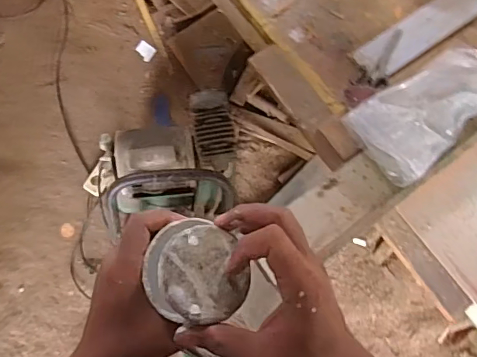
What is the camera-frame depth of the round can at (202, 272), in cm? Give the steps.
Edge pixels: (141, 272), (250, 272)
Actual span parallel to the image plane: about 8.7 cm
Apparent span = 250 - 141 = 109 px
Focal length: about 470 px
Distance from the camera = focal length * actual span / apparent span = 470 * 8.7 / 109 = 37.5 cm
